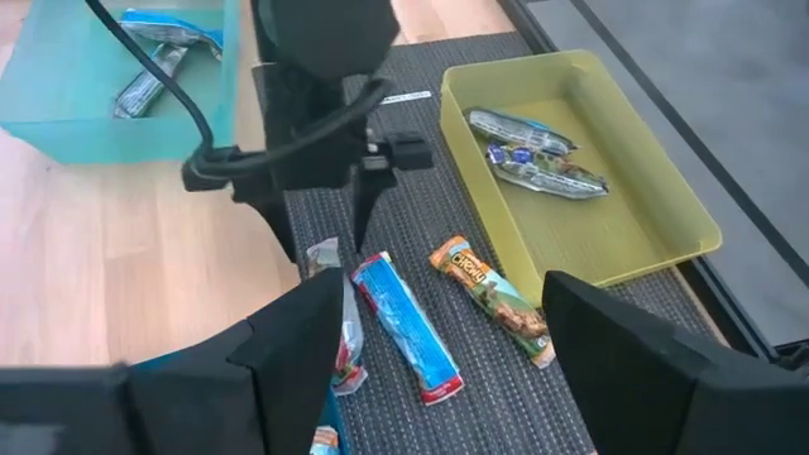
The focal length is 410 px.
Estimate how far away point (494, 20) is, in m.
0.57
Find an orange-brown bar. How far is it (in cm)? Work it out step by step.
Pixel: (492, 297)
Edges: (486, 312), (512, 285)
Apparent span = √((512 - 486)² + (312 - 285)²) = 37 px
True span ≈ 3.3 cm
Distance = focal length · true span / apparent span = 410 · 3.3 / 37 = 36.6 cm
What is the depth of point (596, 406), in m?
0.08
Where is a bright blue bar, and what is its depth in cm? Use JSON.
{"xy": [407, 325], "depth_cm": 33.6}
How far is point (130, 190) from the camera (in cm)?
39.4
